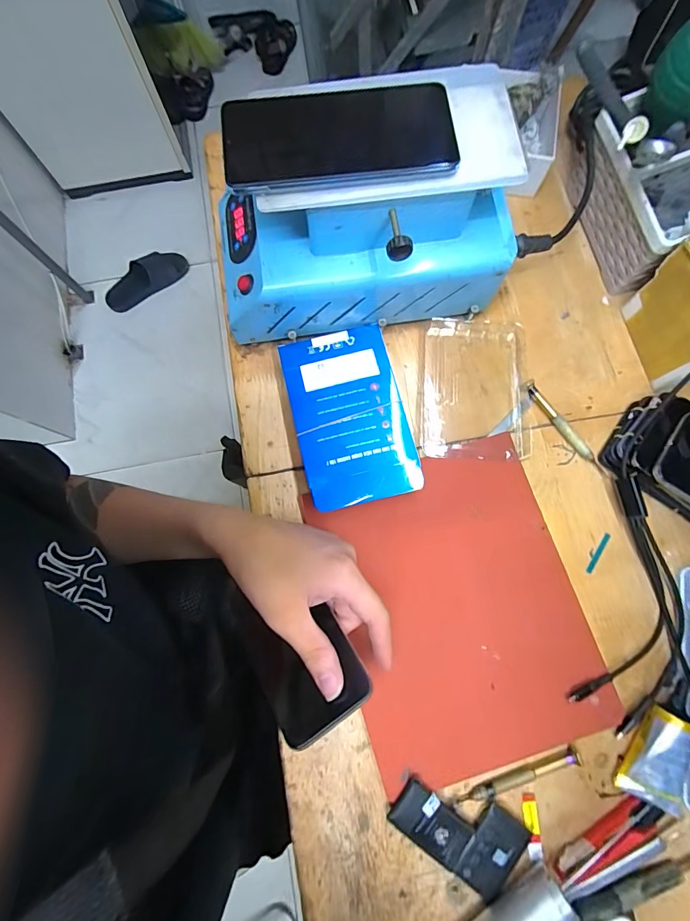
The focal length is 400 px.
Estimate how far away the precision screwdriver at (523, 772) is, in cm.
30.8
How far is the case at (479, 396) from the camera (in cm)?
37.5
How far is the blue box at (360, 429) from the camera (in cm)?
36.5
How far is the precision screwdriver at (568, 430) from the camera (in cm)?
36.7
